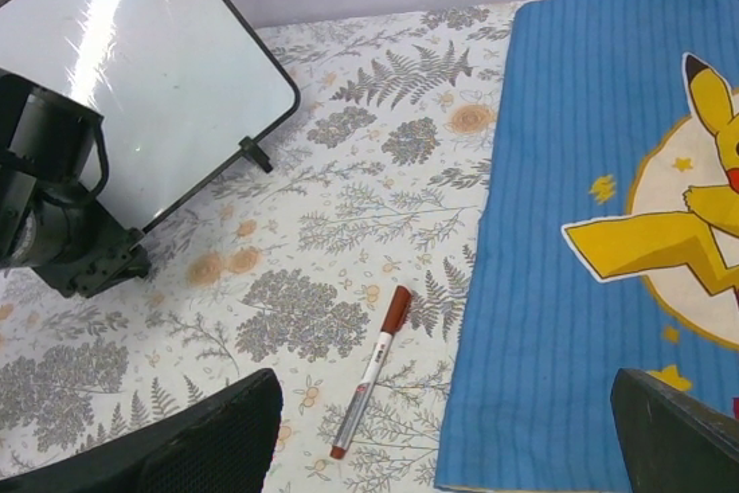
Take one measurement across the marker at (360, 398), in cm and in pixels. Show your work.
True span: about 13.9 cm
Edge pixels: (336, 459), (406, 289)
Span in the image = sqrt((406 - 336)^2 + (459 - 289)^2) = 184 px
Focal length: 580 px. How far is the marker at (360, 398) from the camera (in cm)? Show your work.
Depth = focal length * true span / span in the image = 580 * 13.9 / 184 = 43.8 cm
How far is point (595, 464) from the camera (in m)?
0.35
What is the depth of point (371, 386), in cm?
43.0
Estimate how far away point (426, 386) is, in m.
0.42
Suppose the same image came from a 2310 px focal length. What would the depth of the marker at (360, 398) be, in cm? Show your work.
Depth = focal length * true span / span in the image = 2310 * 13.9 / 184 = 174.5 cm
